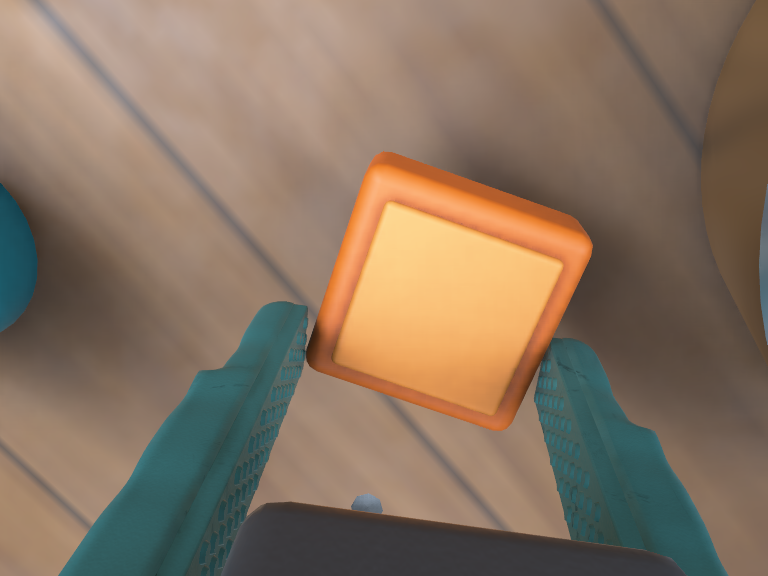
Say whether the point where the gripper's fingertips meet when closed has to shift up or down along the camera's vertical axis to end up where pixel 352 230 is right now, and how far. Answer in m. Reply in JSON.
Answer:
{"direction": "up", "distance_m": 0.028}

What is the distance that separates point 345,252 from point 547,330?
0.05m

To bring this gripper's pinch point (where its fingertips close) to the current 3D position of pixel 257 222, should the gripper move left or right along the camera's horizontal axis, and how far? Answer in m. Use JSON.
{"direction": "left", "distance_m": 0.047}

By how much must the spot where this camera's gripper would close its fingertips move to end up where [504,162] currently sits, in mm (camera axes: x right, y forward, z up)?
(25, 33, 51)

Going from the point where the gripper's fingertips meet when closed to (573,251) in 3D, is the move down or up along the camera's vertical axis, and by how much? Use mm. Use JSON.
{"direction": "up", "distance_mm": 23}

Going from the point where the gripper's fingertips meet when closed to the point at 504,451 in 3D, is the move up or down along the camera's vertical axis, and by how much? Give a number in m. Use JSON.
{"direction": "down", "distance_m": 0.039}

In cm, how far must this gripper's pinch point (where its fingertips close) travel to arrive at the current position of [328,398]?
7.3

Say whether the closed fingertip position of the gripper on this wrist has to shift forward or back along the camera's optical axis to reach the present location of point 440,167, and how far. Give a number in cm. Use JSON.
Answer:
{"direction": "forward", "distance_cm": 3.5}

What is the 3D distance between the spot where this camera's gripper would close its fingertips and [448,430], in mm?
74

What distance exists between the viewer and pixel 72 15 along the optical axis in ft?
0.64

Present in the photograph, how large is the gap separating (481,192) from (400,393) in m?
0.05

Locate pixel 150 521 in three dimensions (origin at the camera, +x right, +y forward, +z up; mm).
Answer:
(-30, 90, -30)

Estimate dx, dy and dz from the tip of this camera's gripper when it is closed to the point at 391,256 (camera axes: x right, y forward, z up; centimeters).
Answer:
(-0.8, -1.9, 2.2)

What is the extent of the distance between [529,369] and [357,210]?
0.05m

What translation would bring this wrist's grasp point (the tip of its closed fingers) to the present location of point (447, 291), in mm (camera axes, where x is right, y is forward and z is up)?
(4, -18, 15)

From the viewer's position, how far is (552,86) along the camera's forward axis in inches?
7.58

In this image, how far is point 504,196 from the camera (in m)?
0.16

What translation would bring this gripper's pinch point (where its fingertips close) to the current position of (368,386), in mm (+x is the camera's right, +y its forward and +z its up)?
(-13, -4, -8)

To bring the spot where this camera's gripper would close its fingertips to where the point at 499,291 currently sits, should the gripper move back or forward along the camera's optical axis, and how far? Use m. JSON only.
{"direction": "back", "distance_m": 0.018}

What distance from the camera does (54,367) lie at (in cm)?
23.5
